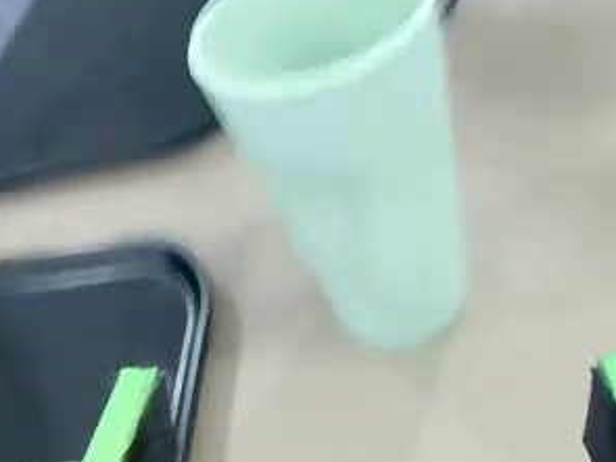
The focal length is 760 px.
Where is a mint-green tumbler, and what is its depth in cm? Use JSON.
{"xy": [366, 212], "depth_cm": 27.4}
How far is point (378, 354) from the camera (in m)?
0.338
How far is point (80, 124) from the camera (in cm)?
52.9
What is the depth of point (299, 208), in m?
0.275
